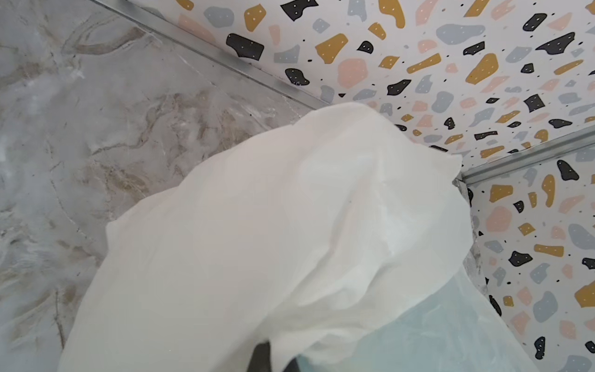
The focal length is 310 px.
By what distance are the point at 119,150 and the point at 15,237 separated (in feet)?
0.36

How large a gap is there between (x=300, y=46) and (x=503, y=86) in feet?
1.19

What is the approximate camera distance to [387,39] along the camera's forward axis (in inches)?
18.26

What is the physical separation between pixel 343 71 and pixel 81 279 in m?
0.45

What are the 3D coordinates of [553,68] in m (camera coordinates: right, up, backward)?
(0.405, 0.174, -0.525)

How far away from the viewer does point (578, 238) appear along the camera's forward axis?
676 millimetres

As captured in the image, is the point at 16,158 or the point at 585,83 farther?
the point at 585,83

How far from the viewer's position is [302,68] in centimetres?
50.8

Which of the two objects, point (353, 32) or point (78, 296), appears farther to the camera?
point (353, 32)

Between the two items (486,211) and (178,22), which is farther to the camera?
(486,211)

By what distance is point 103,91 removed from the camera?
0.32 meters

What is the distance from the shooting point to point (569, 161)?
70.8cm

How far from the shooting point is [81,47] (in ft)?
1.04

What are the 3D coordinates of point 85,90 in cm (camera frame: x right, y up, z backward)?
(-21.7, 9.1, -30.6)

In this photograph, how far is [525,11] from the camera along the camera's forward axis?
1.417 ft

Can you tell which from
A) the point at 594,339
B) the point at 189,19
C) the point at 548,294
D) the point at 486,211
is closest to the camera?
the point at 189,19

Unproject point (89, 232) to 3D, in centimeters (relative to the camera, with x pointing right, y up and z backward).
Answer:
(-19.1, -4.0, -27.4)

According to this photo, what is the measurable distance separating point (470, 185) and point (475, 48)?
45.5 cm

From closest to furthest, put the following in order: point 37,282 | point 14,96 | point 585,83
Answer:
1. point 37,282
2. point 14,96
3. point 585,83

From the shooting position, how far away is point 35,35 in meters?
0.29

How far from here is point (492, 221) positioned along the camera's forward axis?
0.80 metres

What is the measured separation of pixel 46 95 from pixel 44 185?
8.5 centimetres

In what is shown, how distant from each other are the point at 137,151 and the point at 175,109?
0.228ft
